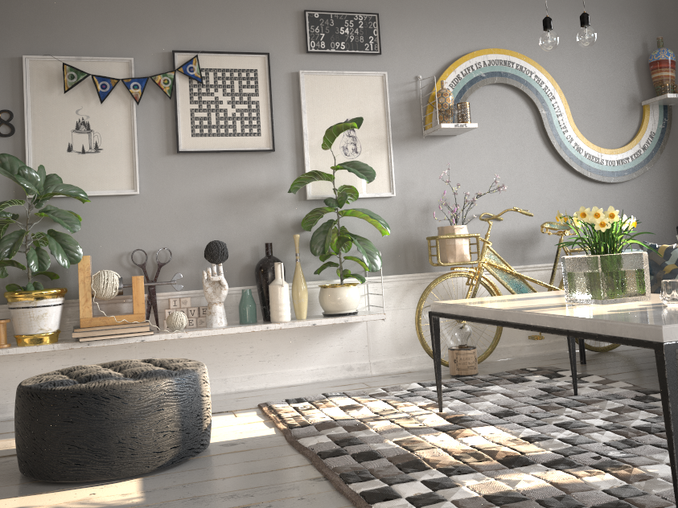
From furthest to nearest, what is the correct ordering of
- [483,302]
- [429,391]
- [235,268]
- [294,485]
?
[235,268] > [429,391] > [483,302] > [294,485]

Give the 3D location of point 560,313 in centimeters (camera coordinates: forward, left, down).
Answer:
(231, -72, 19)

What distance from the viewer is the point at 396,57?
4539 mm

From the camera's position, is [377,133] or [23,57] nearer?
[23,57]

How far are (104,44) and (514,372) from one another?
2.98 m

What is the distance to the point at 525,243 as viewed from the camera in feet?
15.7

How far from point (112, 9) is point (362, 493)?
314 cm

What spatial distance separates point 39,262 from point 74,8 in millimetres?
1497

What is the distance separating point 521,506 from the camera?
198cm

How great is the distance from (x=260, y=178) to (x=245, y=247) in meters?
0.42

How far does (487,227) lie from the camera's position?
4.70 meters

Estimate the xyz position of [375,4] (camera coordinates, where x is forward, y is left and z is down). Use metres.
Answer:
(4.51, -0.23, -1.62)

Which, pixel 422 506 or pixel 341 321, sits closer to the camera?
pixel 422 506

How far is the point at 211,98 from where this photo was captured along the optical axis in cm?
417

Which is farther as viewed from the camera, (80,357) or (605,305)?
(80,357)

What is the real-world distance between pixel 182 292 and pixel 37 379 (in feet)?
4.45

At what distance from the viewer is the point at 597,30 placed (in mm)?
4994

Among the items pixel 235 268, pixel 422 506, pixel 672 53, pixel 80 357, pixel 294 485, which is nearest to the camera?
pixel 422 506

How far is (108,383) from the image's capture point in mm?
2583

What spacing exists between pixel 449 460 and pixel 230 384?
1977 millimetres

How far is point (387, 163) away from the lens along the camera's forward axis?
4480mm

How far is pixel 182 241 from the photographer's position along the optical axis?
4.13 m

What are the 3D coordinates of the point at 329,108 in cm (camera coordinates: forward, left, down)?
(438, 6, -90)
